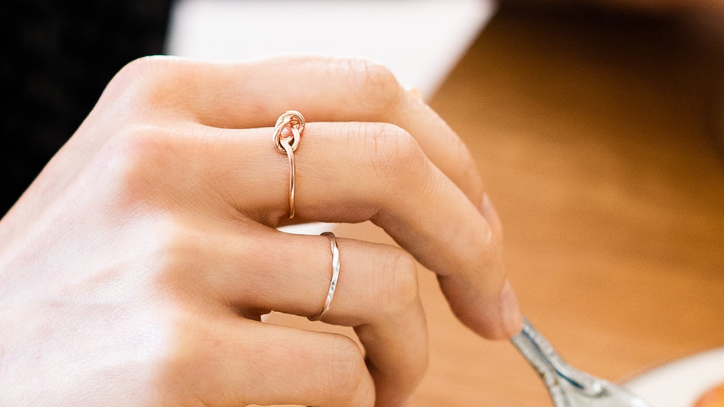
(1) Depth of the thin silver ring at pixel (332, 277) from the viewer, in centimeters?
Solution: About 29.9 cm
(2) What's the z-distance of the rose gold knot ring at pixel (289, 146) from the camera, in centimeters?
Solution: About 29.8 cm
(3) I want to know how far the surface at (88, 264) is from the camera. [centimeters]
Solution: About 30.0 cm
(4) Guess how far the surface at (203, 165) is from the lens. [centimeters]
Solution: About 29.9 cm
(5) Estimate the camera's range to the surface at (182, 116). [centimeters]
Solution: About 31.2 cm
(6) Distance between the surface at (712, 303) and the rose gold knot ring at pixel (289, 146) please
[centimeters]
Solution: About 16.0 cm
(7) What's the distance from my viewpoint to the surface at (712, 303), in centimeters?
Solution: About 41.8 cm
